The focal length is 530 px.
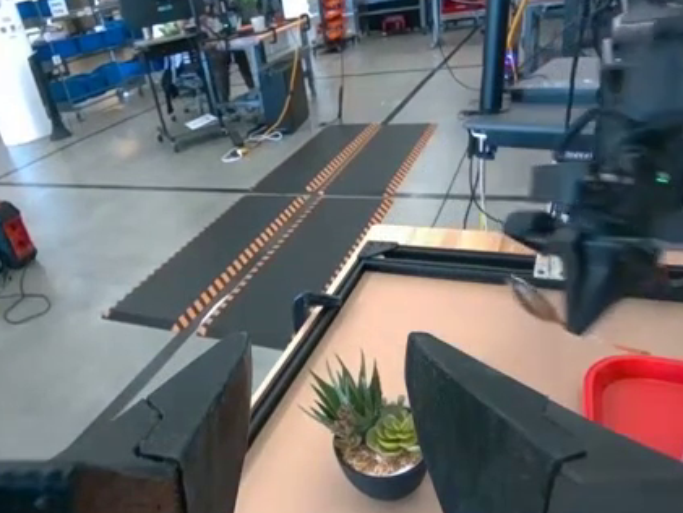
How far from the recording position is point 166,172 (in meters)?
4.321

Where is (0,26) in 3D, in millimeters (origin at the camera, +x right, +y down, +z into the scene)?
(-3542, -2394, 5079)

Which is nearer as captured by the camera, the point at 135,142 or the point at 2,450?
the point at 2,450

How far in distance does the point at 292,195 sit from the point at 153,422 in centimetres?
355.8

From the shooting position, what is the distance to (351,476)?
54.7 centimetres

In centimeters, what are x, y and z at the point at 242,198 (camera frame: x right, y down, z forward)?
(-70.8, -40.5, 366.2)

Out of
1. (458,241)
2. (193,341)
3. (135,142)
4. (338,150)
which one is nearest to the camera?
(458,241)

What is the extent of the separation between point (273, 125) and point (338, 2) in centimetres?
242.4

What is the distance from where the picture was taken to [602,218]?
0.438 metres

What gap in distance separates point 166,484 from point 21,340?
9.694 ft

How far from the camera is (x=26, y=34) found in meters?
5.310

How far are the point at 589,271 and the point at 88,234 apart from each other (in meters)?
3.601

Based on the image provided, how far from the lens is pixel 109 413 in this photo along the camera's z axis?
1982 mm

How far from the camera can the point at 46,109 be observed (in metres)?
5.616

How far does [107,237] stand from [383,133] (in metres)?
2.379

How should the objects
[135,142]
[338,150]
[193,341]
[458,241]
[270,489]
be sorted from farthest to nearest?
[135,142] → [338,150] → [193,341] → [458,241] → [270,489]

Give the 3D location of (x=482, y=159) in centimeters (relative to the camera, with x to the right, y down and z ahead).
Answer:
(33.6, -23.4, 132.1)

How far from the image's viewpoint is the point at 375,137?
173.93 inches

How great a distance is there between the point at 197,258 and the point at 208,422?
3.025 m

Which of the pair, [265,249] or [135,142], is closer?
[265,249]

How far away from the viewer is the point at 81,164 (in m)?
4.929

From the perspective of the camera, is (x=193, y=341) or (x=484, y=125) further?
(x=193, y=341)

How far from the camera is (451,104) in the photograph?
4968 mm
